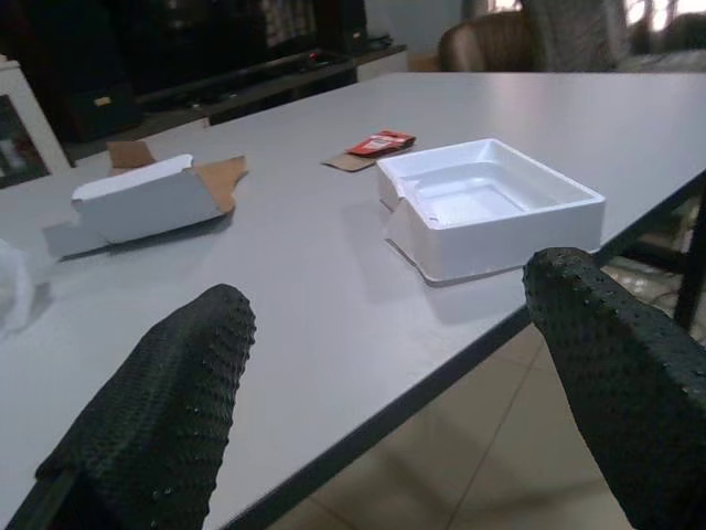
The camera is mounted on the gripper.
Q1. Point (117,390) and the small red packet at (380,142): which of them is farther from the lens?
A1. small red packet at (380,142)

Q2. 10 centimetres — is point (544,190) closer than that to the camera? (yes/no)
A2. No

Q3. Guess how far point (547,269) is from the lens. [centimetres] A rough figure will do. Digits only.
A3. 9

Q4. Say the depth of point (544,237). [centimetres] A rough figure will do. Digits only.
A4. 28

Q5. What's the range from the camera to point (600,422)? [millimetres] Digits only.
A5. 74

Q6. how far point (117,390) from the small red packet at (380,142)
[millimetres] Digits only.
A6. 498

